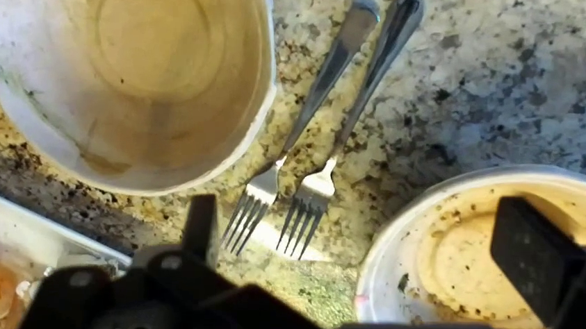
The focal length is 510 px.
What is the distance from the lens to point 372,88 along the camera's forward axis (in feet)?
1.180

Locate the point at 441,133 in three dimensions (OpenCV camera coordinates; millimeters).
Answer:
(105, -22, 371)

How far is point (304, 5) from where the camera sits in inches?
13.77

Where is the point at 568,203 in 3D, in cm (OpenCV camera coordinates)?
(18.6, 2.7, 35.6)

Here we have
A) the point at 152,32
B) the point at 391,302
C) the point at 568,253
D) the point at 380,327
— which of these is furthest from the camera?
the point at 391,302

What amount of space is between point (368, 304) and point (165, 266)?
10.89 inches

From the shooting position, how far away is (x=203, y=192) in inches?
16.21

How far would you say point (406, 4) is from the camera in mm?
340

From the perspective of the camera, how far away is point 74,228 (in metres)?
0.442

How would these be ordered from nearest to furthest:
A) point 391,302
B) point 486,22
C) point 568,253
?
point 568,253
point 486,22
point 391,302

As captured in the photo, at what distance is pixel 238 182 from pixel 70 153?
128mm

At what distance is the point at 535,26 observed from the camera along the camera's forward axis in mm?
337

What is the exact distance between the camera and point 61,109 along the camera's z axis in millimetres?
366

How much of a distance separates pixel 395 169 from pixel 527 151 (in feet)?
0.297

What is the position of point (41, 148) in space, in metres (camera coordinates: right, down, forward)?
(-0.174, -0.011, 0.343)

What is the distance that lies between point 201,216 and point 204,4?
0.251 meters

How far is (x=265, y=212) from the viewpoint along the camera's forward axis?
41.0 centimetres

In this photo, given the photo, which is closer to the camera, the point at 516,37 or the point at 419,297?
the point at 516,37

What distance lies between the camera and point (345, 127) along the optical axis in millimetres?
371

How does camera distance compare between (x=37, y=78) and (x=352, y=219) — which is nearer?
(x=37, y=78)

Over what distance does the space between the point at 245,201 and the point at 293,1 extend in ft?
0.517

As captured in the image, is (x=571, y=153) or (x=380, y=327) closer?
(x=380, y=327)
